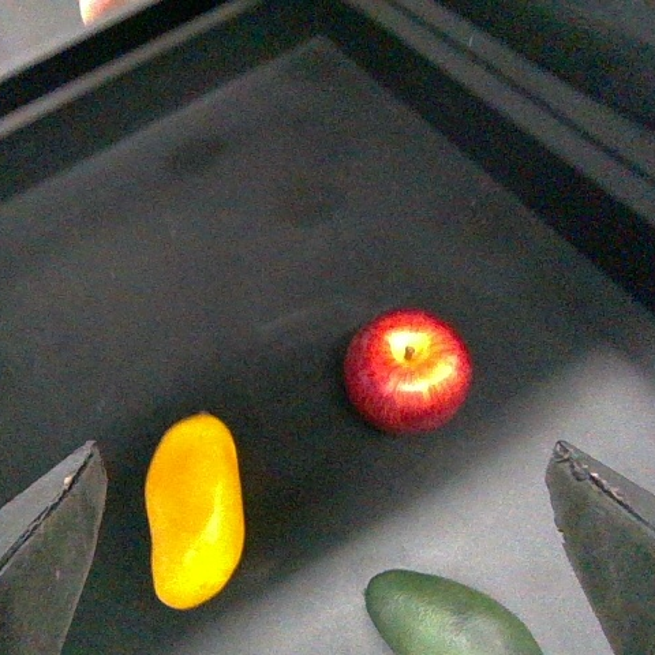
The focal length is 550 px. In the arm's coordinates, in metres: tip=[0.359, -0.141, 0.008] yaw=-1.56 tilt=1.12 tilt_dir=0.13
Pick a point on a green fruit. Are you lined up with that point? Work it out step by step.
Green fruit: at (448, 616)
Spot straight below the gripper: (385, 607)
Offset right in the image ≈ 0.032 m
Offset up in the image ≈ -0.005 m
Image right, in the arm's axes = (cos(yaw), sin(yaw)) = (cos(-1.56), sin(-1.56)) = (0.011, -1.000)
Image up, in the arm's axes = (-sin(yaw), cos(yaw)) = (1.000, 0.011)
Move = offset right × image right + offset up × image up = 0.032 × (0.011, -1.000) + (-0.005) × (1.000, 0.011) = (-0.005, -0.032) m
New position = tip + move = (0.359, -0.141) + (-0.005, -0.032) = (0.354, -0.173) m
Distance to move = √((-0.005)² + (-0.032)²) = 0.032 m
Lined up (within 0.02 m)? 0.032 ≥ 0.02, so no
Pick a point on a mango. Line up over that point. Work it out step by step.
Mango: at (194, 511)
Spot straight below the gripper: (385, 607)
Offset right in the image ≈ -0.109 m
Offset up in the image ≈ 0.053 m
Image right, in the arm's axes = (cos(yaw), sin(yaw)) = (cos(-1.56), sin(-1.56)) = (0.011, -1.000)
Image up, in the arm's axes = (-sin(yaw), cos(yaw)) = (1.000, 0.011)
Move = offset right × image right + offset up × image up = -0.109 × (0.011, -1.000) + 0.053 × (1.000, 0.011) = (0.052, 0.110) m
New position = tip + move = (0.359, -0.141) + (0.052, 0.110) = (0.411, -0.031) m
Distance to move = √(0.052² + 0.110²) = 0.122 m
Lined up already (within 0.02 m)? 0.122 ≥ 0.02, so no
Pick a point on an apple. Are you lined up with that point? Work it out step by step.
Apple: at (408, 371)
Spot straight below the gripper: (385, 607)
Offset right in the image ≈ 0.028 m
Offset up in the image ≈ 0.126 m
Image right, in the arm's axes = (cos(yaw), sin(yaw)) = (cos(-1.56), sin(-1.56)) = (0.011, -1.000)
Image up, in the arm's axes = (-sin(yaw), cos(yaw)) = (1.000, 0.011)
Move = offset right × image right + offset up × image up = 0.028 × (0.011, -1.000) + 0.126 × (1.000, 0.011) = (0.126, -0.027) m
New position = tip + move = (0.359, -0.141) + (0.126, -0.027) = (0.485, -0.168) m
Distance to move = √(0.126² + (-0.027)²) = 0.129 m
Lined up (within 0.02 m)? 0.129 ≥ 0.02, so no
